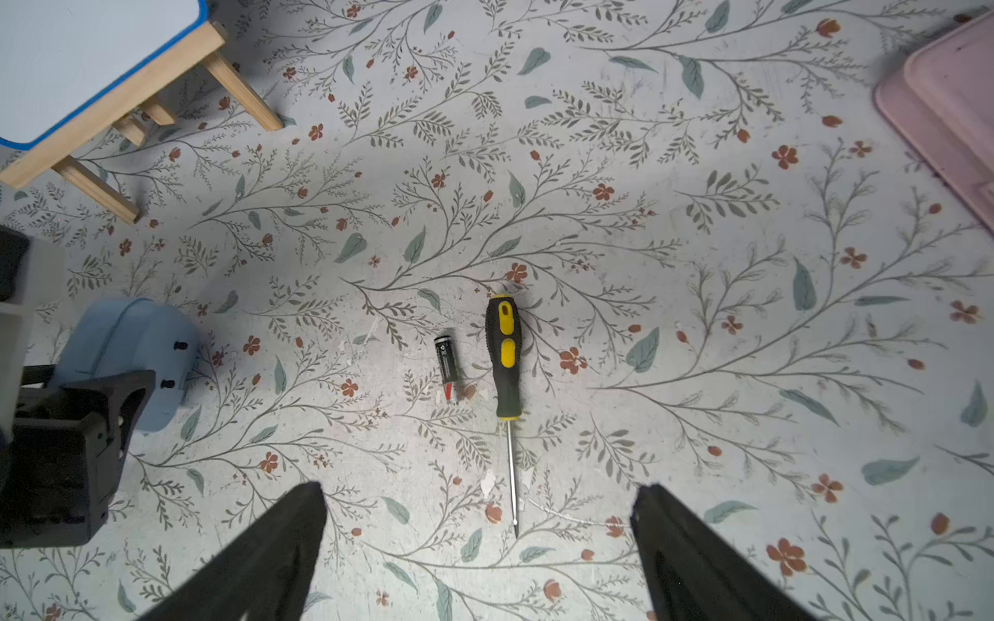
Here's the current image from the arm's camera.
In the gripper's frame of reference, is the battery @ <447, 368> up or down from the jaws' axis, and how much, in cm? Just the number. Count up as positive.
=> -6.9
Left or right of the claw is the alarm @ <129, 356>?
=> left
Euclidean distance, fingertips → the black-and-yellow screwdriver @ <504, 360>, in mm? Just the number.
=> 151
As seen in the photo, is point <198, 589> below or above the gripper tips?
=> below
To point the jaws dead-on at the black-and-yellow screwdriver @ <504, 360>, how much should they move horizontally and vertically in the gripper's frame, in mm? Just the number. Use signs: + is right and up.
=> (14, -55)
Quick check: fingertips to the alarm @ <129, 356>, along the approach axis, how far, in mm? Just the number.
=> 140
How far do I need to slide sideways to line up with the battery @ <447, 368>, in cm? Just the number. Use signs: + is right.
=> -2.8
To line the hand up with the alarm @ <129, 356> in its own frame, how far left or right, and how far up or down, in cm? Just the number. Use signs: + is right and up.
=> (-25.0, -5.3)
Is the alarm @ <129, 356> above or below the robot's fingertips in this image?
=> above
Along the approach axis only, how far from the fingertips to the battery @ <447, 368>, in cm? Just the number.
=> 15.1
